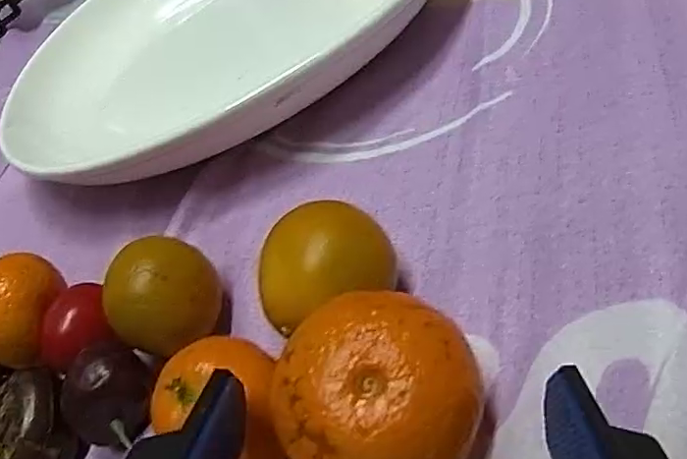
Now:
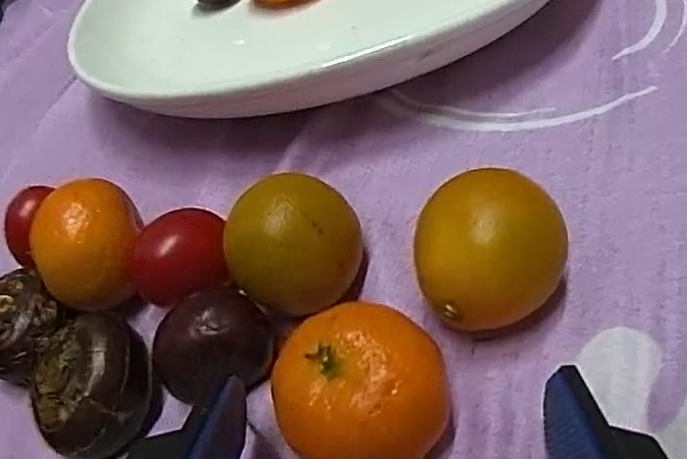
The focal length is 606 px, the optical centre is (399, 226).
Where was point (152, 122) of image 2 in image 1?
[76, 191]
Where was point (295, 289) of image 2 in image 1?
[164, 333]
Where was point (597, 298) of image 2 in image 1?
[439, 310]
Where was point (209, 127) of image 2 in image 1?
[123, 189]
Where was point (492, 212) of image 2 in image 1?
[319, 242]
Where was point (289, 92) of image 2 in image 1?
[168, 154]
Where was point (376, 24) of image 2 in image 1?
[260, 71]
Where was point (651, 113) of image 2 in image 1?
[503, 119]
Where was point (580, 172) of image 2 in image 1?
[431, 188]
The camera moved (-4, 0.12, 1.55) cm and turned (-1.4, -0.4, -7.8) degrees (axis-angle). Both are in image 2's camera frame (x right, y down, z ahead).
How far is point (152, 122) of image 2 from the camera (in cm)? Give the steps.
In image 1: (76, 191)
Lens distortion: too large to triangulate
Estimated depth ≈ 24.1 cm
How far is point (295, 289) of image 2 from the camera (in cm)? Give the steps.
In image 1: (164, 333)
Lens distortion: too large to triangulate
Estimated depth ≈ 14.4 cm
